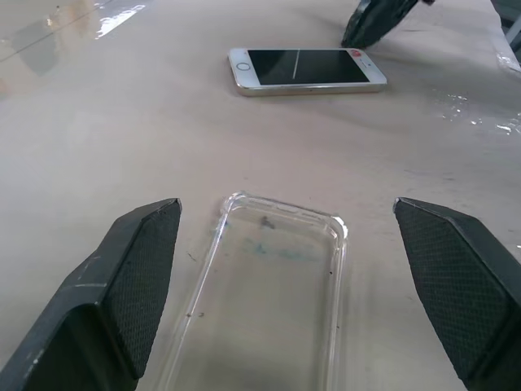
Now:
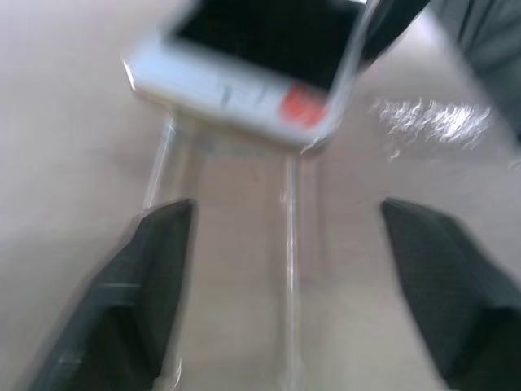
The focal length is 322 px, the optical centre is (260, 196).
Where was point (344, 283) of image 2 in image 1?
[365, 152]
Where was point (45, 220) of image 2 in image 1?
[212, 84]
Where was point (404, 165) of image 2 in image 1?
[439, 118]
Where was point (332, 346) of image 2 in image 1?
[345, 171]
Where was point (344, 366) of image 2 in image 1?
[349, 180]
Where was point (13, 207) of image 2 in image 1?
[199, 76]
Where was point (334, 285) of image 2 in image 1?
[359, 150]
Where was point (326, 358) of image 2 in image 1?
[340, 174]
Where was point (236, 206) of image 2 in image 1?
[312, 103]
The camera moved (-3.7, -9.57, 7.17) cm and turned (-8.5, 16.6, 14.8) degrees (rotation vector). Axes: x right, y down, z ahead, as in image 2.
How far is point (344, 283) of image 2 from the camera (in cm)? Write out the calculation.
In image 1: (365, 152)
Lens distortion: small
Without the rotation = (365, 152) rotated by (8.5, -16.6, -14.8) degrees = (250, 92)
Parallax in y = 92 − 283 = -191 px
Pixels from centre = 92 − 196 = -104 px
Depth = (focal length × move down − pixels from centre × move ahead) / parallax = (322 × (-9.57) − (-104) × 7.17) / (-191) = (-3081.54 − (-745.68)) / (-191) = -2335.86 / (-191) = 12.2 cm
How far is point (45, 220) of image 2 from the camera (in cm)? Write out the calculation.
In image 1: (212, 84)
Lens distortion: small
Without the rotation = (212, 84) rotated by (8.5, -16.6, -14.8) degrees = (63, 44)
Parallax in y = 44 − 220 = -176 px
Pixels from centre = 44 − 196 = -152 px
Depth = (focal length × move down − pixels from centre × move ahead) / parallax = (322 × (-9.57) − (-152) × 7.17) / (-176) = (-3081.54 − (-1089.84)) / (-176) = -1991.7 / (-176) = 11.3 cm
